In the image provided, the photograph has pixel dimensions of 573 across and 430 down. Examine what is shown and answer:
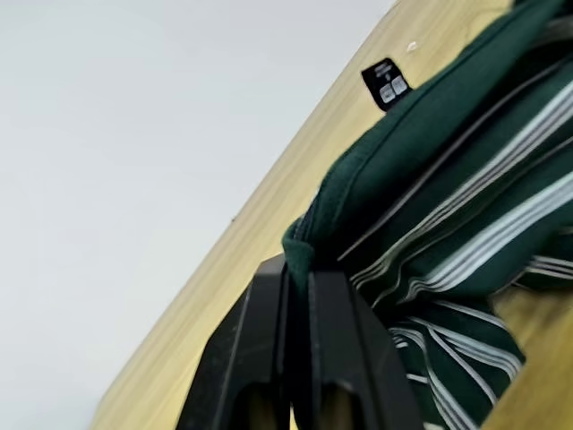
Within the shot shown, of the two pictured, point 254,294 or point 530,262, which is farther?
point 530,262

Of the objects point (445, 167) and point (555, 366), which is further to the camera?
point (555, 366)

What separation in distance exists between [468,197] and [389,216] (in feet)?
0.114

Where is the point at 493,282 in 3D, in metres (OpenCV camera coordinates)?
(0.093, 0.023, 0.125)

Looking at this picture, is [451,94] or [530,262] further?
[530,262]

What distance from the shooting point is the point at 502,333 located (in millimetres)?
131

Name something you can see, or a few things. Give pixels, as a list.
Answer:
- small black tag (388,83)

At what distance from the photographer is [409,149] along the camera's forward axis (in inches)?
2.97

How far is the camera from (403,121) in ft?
0.242

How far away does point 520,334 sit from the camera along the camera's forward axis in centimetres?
13.3

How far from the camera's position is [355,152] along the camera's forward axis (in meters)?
0.077

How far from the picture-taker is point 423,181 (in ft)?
0.290

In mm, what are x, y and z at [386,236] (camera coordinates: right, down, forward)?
(33, 1, 95)

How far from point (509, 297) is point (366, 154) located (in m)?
0.129

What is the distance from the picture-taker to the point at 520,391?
0.127 m

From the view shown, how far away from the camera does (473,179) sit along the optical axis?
95 millimetres

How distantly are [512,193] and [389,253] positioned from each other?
56 mm

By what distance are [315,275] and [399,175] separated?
38mm
